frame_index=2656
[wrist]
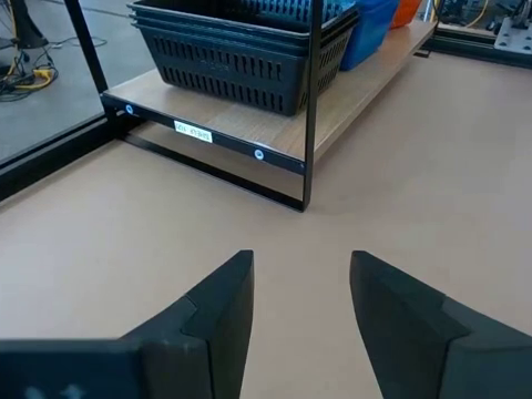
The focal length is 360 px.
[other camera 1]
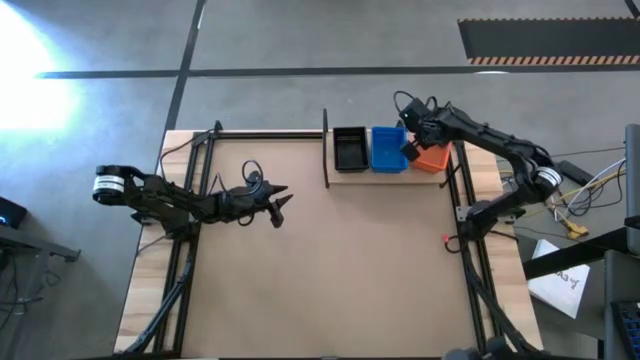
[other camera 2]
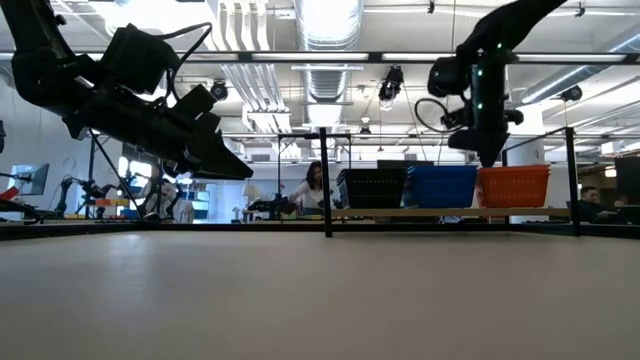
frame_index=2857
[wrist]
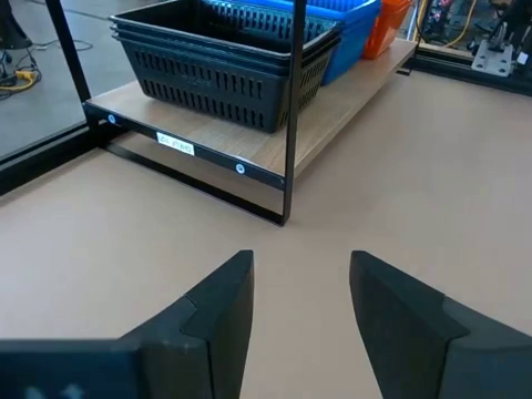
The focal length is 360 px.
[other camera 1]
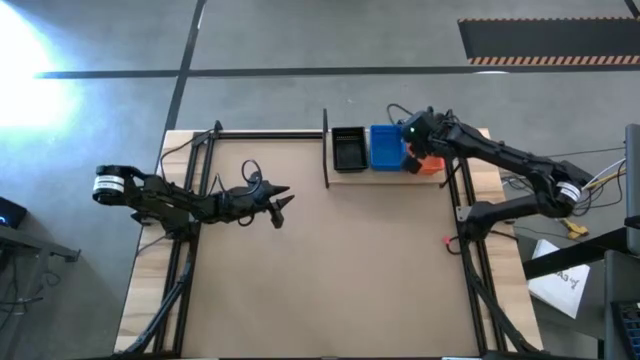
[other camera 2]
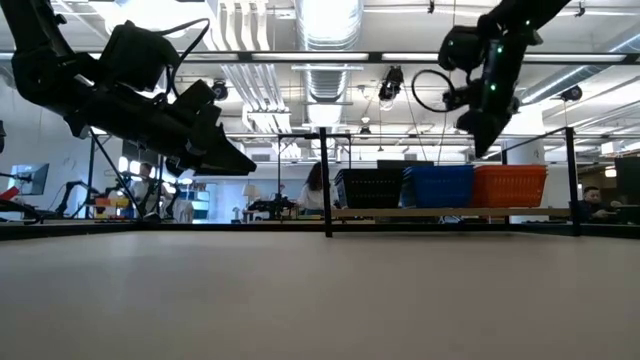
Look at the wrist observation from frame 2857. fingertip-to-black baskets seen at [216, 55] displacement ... 2.0 inches to the left / 2.6 inches up / 7.2 inches forward
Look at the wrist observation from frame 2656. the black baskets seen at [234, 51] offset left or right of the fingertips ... 1.5 inches to the left
